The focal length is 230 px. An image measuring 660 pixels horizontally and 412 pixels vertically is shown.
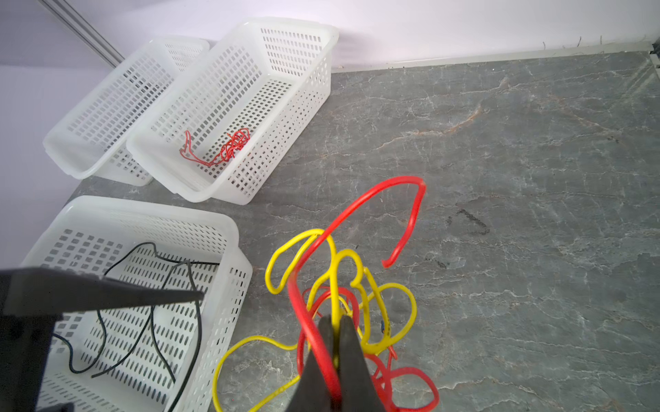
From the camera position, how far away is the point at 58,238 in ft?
1.176

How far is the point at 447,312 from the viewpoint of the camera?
26.4 centimetres

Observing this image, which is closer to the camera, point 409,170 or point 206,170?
point 409,170

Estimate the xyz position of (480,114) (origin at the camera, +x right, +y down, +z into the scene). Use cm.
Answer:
(23.1, -12.3, 36.5)

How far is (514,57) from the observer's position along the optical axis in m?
0.401

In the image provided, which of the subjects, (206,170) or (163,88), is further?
(163,88)

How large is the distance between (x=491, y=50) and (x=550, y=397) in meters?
0.491

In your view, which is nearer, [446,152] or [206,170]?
[446,152]

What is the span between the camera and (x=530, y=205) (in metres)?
0.291

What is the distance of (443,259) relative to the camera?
0.950ft

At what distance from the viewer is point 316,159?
0.412 meters

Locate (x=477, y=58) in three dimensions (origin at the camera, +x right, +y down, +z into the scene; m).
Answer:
(0.261, -0.237, 0.421)

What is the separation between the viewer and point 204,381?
25.7cm

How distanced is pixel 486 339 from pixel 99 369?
52.6 centimetres

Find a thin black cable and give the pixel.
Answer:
[150,321]

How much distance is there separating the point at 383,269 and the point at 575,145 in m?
0.299

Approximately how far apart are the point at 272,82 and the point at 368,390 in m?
0.585

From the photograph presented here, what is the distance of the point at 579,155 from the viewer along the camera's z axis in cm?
30.1

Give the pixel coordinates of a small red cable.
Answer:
(232, 144)
